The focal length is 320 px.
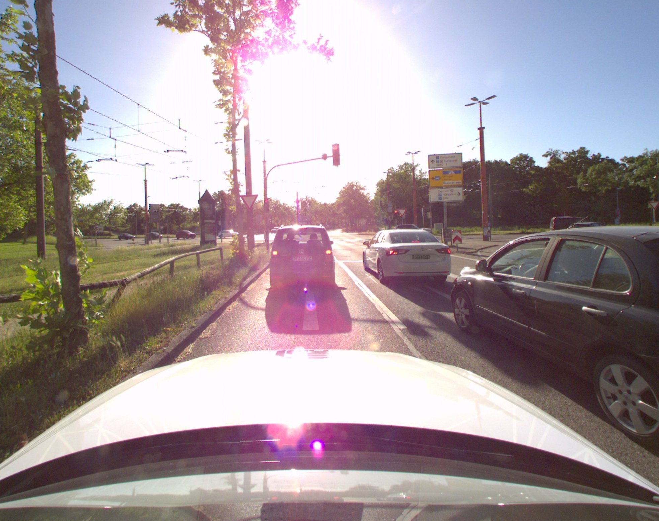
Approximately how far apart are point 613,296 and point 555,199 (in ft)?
252

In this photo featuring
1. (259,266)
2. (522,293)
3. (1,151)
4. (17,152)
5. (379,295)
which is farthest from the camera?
(1,151)

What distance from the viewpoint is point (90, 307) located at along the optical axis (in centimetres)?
374

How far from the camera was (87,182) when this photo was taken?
90.6ft

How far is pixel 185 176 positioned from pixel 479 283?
21.1m

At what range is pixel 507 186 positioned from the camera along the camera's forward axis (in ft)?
204

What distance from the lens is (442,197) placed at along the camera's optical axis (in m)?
22.7

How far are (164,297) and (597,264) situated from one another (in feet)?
19.6

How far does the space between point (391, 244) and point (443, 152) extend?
54.7ft

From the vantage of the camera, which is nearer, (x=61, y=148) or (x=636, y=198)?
(x=61, y=148)

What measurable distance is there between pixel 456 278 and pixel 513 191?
66025 millimetres

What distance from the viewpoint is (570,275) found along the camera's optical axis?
11.3 ft

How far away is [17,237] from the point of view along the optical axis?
157ft

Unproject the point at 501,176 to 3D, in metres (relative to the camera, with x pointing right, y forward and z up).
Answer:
(31.64, 62.91, 15.71)

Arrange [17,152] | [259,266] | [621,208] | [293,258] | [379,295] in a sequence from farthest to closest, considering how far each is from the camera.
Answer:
1. [621,208]
2. [17,152]
3. [259,266]
4. [293,258]
5. [379,295]

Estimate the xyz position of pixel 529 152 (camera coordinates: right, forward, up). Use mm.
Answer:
(39989, 68225, 21679)

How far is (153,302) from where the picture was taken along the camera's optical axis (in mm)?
5172

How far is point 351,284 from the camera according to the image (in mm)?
8916

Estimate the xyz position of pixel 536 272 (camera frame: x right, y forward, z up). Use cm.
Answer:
(210, 361, -11)

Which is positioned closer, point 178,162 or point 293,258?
point 293,258

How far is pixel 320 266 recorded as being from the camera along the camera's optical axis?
8134 mm

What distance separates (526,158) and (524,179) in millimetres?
9085
